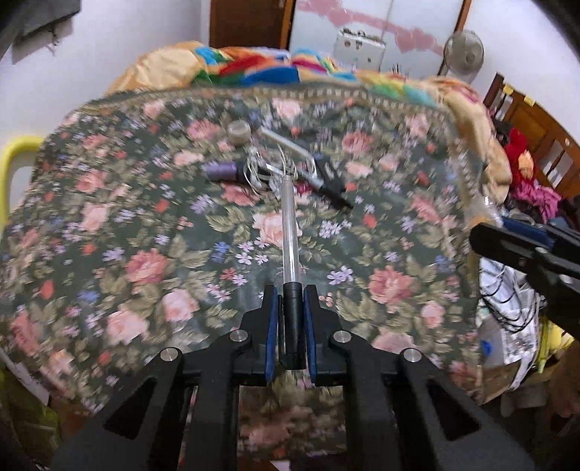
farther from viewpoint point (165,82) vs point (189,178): point (165,82)
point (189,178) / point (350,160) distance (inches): 9.8
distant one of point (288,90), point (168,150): point (288,90)
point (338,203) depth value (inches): 11.3
